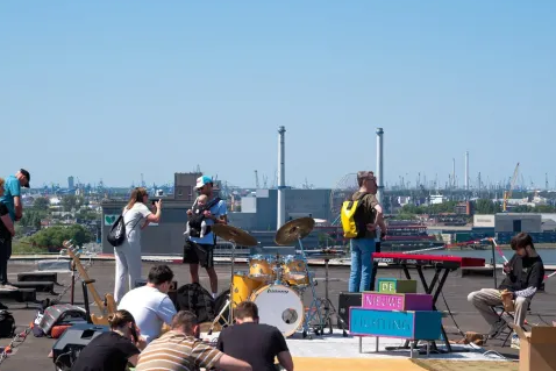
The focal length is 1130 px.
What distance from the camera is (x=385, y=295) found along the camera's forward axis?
39.2 ft

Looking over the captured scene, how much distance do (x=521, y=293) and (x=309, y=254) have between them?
2.88 metres

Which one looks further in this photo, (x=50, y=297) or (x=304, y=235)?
(x=50, y=297)

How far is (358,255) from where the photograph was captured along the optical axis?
44.9 feet

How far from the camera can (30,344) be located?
12668 mm

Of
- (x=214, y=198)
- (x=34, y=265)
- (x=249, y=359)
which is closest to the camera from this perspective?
(x=249, y=359)

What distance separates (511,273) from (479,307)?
59cm

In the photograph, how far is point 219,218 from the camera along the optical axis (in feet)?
45.5

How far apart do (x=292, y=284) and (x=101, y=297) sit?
5.66 meters

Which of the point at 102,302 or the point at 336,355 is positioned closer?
the point at 336,355

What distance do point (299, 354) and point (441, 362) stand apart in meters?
1.46

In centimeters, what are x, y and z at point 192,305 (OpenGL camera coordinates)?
(-98, -137, -1294)

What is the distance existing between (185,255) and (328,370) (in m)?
3.73

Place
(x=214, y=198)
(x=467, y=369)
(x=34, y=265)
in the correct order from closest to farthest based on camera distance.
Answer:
(x=467, y=369), (x=214, y=198), (x=34, y=265)

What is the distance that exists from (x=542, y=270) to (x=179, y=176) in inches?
2103

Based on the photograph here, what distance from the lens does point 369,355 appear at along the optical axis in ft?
39.2

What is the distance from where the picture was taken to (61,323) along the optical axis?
1331 cm

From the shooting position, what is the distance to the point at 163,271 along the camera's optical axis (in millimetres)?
9907

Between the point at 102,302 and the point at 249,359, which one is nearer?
the point at 249,359

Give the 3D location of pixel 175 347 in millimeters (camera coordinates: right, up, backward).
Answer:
(-717, -1127, -7853)

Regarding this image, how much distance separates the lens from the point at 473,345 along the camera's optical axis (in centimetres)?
1287

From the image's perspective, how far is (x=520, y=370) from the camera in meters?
11.2

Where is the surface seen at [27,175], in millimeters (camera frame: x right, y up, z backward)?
(-3511, 147, -15757)
